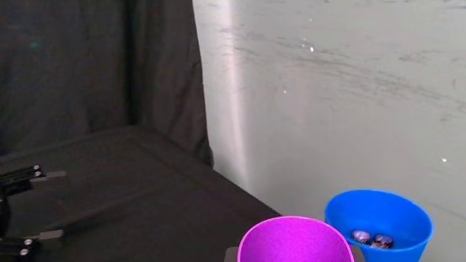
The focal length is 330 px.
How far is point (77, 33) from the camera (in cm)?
68.5
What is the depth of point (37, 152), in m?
0.69
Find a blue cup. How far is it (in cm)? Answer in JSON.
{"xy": [373, 211], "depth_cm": 23.0}
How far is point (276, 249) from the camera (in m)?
0.17
